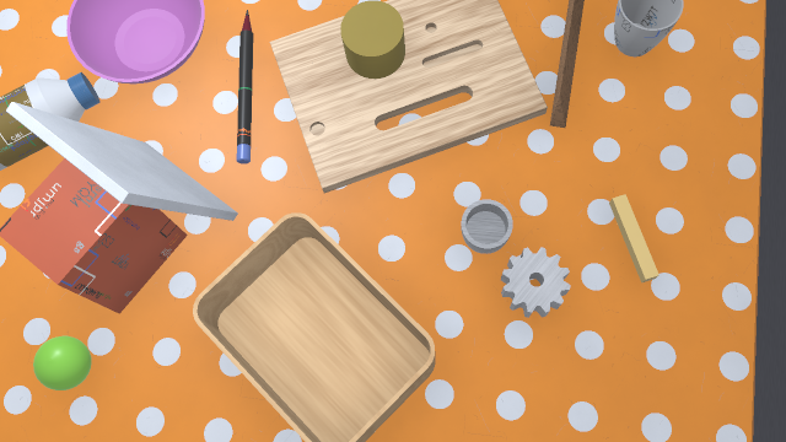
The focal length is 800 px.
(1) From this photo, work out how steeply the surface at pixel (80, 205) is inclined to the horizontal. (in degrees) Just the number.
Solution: 0
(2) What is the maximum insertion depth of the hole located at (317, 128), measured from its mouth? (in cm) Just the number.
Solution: 0.5
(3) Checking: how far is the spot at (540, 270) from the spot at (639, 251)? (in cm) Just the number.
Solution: 8.3
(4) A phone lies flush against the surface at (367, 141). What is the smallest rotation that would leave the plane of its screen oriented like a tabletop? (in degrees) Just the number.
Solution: 0
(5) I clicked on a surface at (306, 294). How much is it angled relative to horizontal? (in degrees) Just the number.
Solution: 0
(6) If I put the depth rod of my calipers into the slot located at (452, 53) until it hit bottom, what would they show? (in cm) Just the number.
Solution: 0.8
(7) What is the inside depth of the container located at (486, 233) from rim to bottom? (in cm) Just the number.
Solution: 1.8
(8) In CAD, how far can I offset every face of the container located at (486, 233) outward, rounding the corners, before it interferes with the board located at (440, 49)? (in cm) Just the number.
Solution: 6.0
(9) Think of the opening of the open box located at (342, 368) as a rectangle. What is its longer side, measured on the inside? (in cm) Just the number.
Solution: 15.4
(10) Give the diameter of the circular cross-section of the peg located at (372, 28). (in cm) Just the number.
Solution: 5.3
